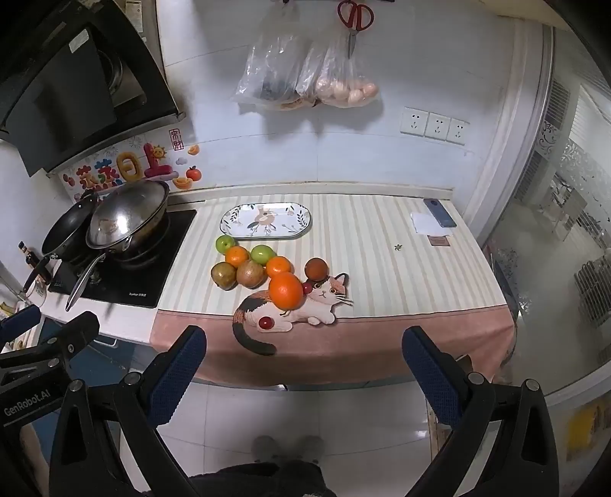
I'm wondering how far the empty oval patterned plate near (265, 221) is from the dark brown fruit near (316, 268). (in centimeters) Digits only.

26.7

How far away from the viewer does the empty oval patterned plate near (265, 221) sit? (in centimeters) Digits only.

72.2

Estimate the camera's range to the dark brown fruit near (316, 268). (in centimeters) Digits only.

55.1

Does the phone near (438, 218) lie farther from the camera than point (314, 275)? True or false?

true

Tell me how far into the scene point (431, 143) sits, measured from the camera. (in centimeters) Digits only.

64.7

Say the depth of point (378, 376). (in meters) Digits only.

0.538

